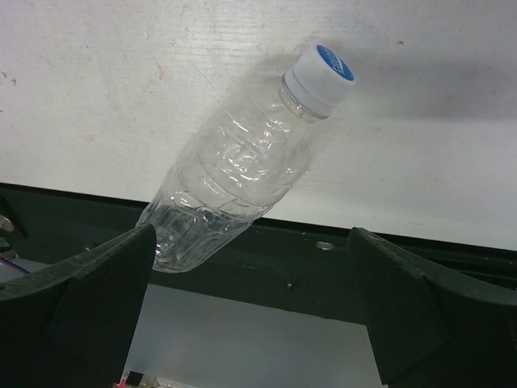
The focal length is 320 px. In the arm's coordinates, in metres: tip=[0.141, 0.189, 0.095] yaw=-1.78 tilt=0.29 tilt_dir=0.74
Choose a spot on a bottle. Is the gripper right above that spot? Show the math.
Bottle: pixel (245, 158)
Going straight down, the gripper lands at: (269, 176)
Offset right in the picture ~ -0.015 m
Offset up in the picture ~ 0.009 m
Picture right, in the arm's axes = (cos(yaw), sin(yaw)) = (cos(-1.78), sin(-1.78)) = (-0.208, -0.978)
Picture up, in the arm's axes = (-sin(yaw), cos(yaw)) = (0.978, -0.208)
Move = offset right * picture right + offset up * picture up = -0.015 * (-0.208, -0.978) + 0.009 * (0.978, -0.208) = (0.012, 0.013) m
Goal = tip + move = (0.141, 0.189) + (0.012, 0.013) = (0.153, 0.202) m
Length of the move = sqrt(0.012**2 + 0.013**2) = 0.018 m
Lined up (within 0.02 m)? 0.018 < 0.02, so yes
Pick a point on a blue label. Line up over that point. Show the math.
Blue label: pixel (329, 56)
Going straight down, the gripper lands at: (269, 176)
Offset right in the picture ~ 0.022 m
Offset up in the picture ~ 0.063 m
Picture right, in the arm's axes = (cos(yaw), sin(yaw)) = (cos(-1.78), sin(-1.78)) = (-0.208, -0.978)
Picture up, in the arm's axes = (-sin(yaw), cos(yaw)) = (0.978, -0.208)
Move = offset right * picture right + offset up * picture up = 0.022 * (-0.208, -0.978) + 0.063 * (0.978, -0.208) = (0.057, -0.035) m
Goal = tip + move = (0.141, 0.189) + (0.057, -0.035) = (0.198, 0.154) m
Length of the move = sqrt(0.057**2 + (-0.035)**2) = 0.067 m
Lined up before moving (within 0.02 m)? 0.067 >= 0.02, so no
